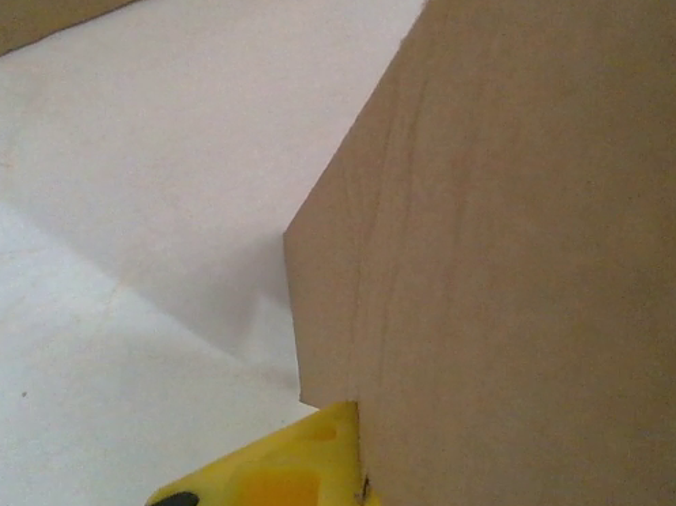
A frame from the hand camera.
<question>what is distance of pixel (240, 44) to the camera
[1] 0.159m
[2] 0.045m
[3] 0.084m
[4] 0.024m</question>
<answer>[1] 0.159m</answer>
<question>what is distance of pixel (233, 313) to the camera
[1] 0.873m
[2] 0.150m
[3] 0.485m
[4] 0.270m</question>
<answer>[2] 0.150m</answer>
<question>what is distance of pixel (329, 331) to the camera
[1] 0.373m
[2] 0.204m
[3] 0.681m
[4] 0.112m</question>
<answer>[4] 0.112m</answer>
